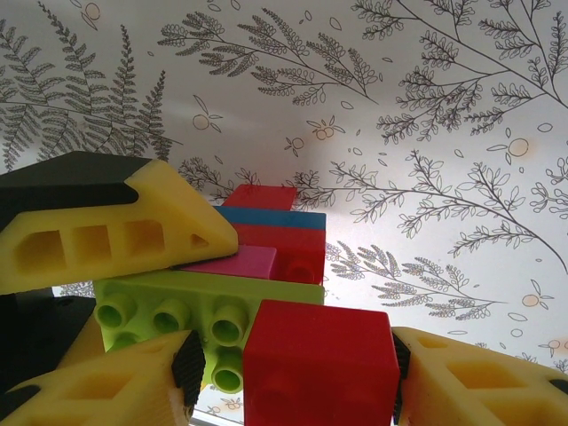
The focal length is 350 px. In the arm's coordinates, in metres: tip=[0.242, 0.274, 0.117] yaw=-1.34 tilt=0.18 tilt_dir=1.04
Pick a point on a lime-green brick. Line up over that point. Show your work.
Lime-green brick: pixel (177, 302)
Where the gripper would land: (291, 344)
Gap right in the picture ≈ -0.030 m
Gap up in the picture ≈ 0.012 m
Picture right, in the arm's axes = (cos(yaw), sin(yaw)) = (cos(-1.34), sin(-1.34)) = (0.229, -0.973)
Picture up, in the arm's axes = (-sin(yaw), cos(yaw)) = (0.973, 0.229)
Move = gap right × picture right + gap up × picture up = -0.030 × (0.229, -0.973) + 0.012 × (0.973, 0.229) = (0.005, 0.032) m
New position = tip + move = (0.242, 0.274) + (0.005, 0.032) = (0.247, 0.306) m
Distance to move = √(0.005² + 0.032²) = 0.032 m
Already lined up (within 0.02 m)? 0.032 ≥ 0.02, so no
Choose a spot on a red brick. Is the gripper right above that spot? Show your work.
Red brick: pixel (319, 355)
Where the gripper would land: (291, 344)
Gap right in the picture ≈ 0.008 m
Gap up in the picture ≈ 0.012 m, after correcting for the viewing angle (in raw pixels, the point is below the landing spot)
Picture right, in the arm's axes = (cos(yaw), sin(yaw)) = (cos(-1.34), sin(-1.34)) = (0.229, -0.973)
Picture up, in the arm's axes = (-sin(yaw), cos(yaw)) = (0.973, 0.229)
Move = gap right × picture right + gap up × picture up = 0.008 × (0.229, -0.973) + 0.012 × (0.973, 0.229) = (0.014, -0.005) m
New position = tip + move = (0.242, 0.274) + (0.014, -0.005) = (0.256, 0.269) m
Distance to move = √(0.014² + (-0.005)²) = 0.015 m
Lined up (within 0.02 m)? 0.015 < 0.02, so yes
